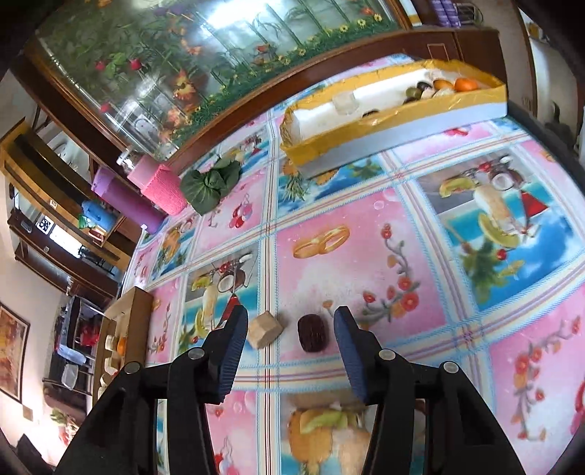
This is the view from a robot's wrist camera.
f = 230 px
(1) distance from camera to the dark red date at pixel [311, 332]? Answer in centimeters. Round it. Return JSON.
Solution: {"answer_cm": 14}
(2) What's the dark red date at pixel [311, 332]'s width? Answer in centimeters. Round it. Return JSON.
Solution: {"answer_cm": 2}
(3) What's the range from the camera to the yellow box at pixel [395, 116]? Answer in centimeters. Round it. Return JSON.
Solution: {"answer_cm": 17}
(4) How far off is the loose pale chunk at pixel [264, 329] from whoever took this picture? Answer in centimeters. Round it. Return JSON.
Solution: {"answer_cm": 16}
